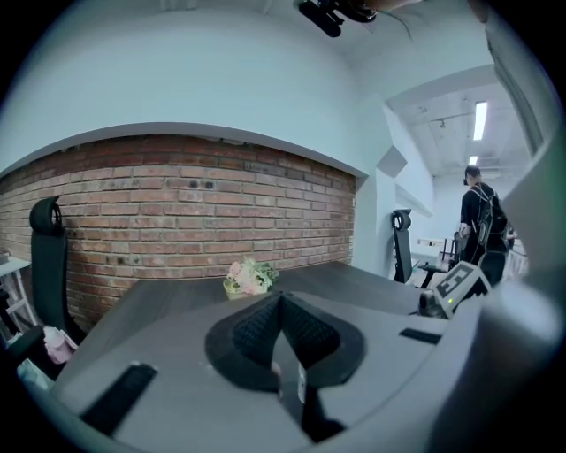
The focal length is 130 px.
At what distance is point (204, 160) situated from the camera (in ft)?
1.77

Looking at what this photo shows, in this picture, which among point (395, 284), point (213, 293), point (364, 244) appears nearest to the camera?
point (213, 293)

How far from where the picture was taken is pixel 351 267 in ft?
2.58

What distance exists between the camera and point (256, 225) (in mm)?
674

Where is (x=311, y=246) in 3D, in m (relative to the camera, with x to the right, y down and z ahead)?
(0.189, 0.132, 0.846)

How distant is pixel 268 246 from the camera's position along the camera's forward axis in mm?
711

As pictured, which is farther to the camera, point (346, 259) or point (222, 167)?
point (346, 259)

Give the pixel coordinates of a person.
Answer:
(482,221)

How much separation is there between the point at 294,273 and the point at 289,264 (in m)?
0.09

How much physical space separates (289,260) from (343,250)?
1.630 ft

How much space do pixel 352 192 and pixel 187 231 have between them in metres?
1.16

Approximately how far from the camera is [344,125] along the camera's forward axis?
75.1cm

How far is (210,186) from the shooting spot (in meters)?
0.56

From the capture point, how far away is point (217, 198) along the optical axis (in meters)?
0.58

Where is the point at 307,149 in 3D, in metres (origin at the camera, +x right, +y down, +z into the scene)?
(0.129, -0.400, 0.630)

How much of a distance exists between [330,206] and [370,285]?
56.1 cm

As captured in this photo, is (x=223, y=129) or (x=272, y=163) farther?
(x=272, y=163)

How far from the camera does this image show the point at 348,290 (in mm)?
514
